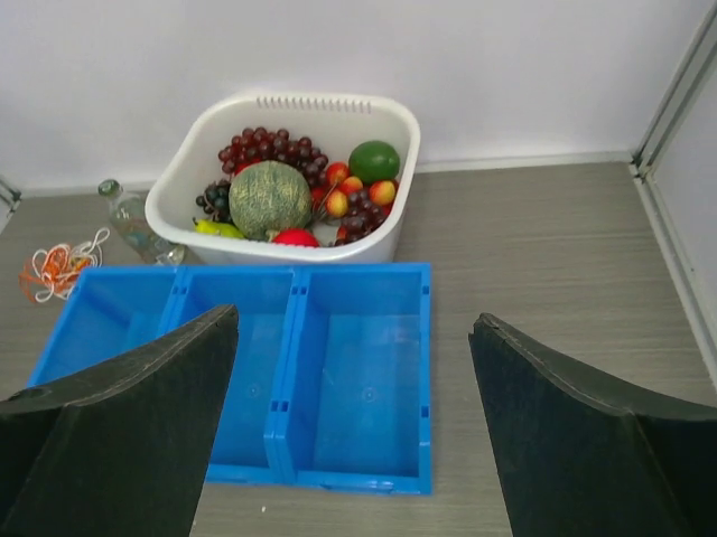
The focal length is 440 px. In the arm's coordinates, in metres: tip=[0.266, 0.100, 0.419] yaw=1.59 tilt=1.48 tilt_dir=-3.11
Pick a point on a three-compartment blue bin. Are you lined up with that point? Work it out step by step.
Three-compartment blue bin: at (327, 408)
Spot straight below the gripper: (414, 483)
Error right in the picture ≈ -0.103 m
Error up in the picture ≈ 0.093 m
Picture right, in the arm's axes = (cos(yaw), sin(yaw)) = (cos(1.59), sin(1.59)) = (-0.019, 1.000)
Picture up, in the arm's axes = (-sin(yaw), cos(yaw)) = (-1.000, -0.019)
Move = error right × picture right + error up × picture up = -0.103 × (-0.019, 1.000) + 0.093 × (-1.000, -0.019) = (-0.091, -0.105) m
Target = tip + move = (0.266, 0.100) + (-0.091, -0.105) = (0.175, -0.005) m
Distance to move = √((-0.091)² + (-0.105)²) = 0.139 m
Lined up (within 0.02 m)? 0.139 ≥ 0.02, so no
